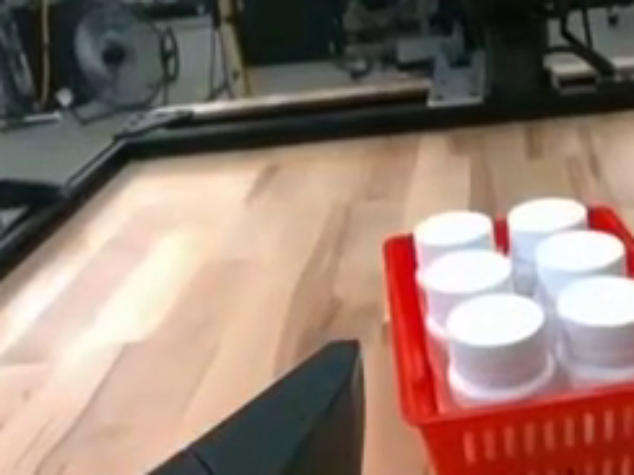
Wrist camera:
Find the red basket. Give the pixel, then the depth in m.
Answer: [539, 434], 0.30 m
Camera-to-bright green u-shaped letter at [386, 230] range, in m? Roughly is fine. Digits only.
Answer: No bright green u-shaped letter visible
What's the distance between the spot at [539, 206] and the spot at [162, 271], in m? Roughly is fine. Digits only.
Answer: 0.29
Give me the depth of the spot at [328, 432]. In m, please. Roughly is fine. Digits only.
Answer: 0.08
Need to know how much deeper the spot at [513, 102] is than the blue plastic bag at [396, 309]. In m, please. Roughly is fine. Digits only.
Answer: Not in frame
